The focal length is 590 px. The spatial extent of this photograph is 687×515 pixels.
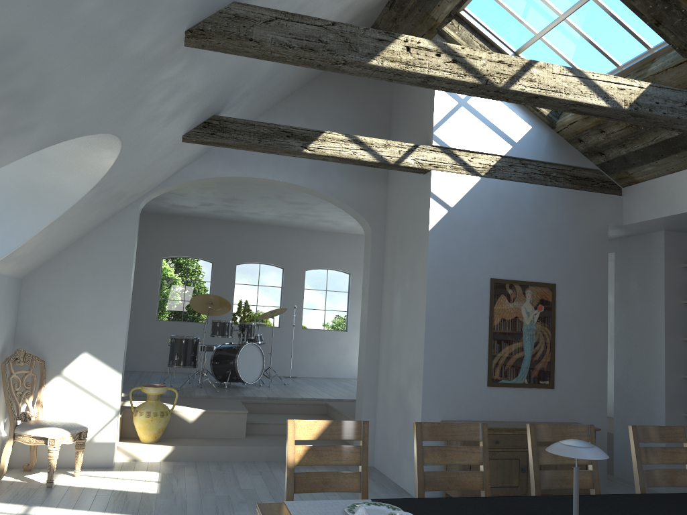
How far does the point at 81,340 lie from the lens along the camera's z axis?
5.97m

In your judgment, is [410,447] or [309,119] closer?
[410,447]

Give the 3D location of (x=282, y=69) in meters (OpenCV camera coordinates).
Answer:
(-0.56, -1.74, 5.51)

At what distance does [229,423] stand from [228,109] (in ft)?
11.9

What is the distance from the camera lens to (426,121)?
19.8ft

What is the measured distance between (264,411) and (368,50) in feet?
18.5

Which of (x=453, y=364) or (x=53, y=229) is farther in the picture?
(x=453, y=364)

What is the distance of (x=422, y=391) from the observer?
18.2 ft

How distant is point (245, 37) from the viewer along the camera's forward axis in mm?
3385

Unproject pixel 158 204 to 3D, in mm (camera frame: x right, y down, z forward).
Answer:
(-3194, -922, 10281)

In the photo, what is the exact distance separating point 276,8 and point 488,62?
1.44 m

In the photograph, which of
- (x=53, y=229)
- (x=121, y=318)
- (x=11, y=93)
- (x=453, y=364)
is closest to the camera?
(x=11, y=93)

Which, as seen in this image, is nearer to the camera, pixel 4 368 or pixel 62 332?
pixel 4 368

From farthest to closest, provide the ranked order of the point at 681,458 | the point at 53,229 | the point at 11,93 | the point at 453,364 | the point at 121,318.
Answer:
the point at 121,318
the point at 453,364
the point at 53,229
the point at 681,458
the point at 11,93

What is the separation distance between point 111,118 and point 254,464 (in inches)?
163

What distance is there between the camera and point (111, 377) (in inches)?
237

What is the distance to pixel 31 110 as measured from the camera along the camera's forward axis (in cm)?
290

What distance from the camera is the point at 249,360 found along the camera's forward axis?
30.2 ft

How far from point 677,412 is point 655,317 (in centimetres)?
101

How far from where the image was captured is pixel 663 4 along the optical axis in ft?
14.0

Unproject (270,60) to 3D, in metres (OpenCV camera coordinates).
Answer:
(-0.44, -1.19, 3.59)

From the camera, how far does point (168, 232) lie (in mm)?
11294

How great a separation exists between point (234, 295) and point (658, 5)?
29.2ft
